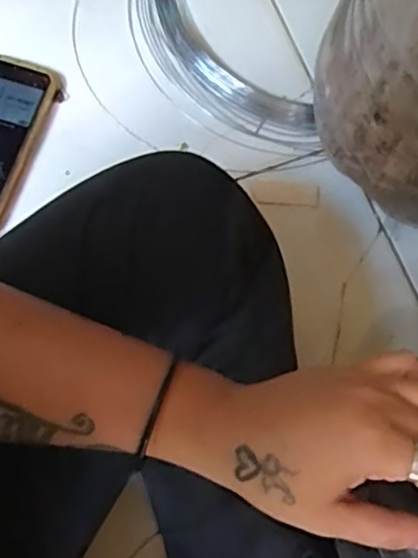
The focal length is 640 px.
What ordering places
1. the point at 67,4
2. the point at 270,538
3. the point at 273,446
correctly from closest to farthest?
1. the point at 273,446
2. the point at 270,538
3. the point at 67,4

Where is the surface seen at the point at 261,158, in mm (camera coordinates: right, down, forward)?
(49, -113, 586)

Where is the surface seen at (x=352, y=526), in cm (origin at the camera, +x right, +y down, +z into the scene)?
(6.5, 11.0, 30.4)

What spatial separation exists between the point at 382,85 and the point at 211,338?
0.20 m

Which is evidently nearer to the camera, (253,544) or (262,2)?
(253,544)

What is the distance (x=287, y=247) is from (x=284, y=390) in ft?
0.89

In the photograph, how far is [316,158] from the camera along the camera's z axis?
586mm

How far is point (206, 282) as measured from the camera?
411mm

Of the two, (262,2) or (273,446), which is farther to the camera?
(262,2)

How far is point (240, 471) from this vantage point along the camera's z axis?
0.995 feet

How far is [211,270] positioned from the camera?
0.41 metres

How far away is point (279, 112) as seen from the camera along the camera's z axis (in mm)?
593

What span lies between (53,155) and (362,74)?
28.7cm

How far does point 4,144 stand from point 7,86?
0.06 metres

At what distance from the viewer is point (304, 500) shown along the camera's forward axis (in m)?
0.30

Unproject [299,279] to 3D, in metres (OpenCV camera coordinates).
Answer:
(0.082, -0.001, 0.582)

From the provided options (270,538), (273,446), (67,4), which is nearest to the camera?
(273,446)

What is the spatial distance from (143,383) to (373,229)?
321mm

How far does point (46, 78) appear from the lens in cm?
57.6

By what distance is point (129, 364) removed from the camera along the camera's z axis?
12.93 inches

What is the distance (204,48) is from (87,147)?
152 millimetres

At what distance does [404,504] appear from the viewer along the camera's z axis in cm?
32.0

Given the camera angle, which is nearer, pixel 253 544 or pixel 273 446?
pixel 273 446
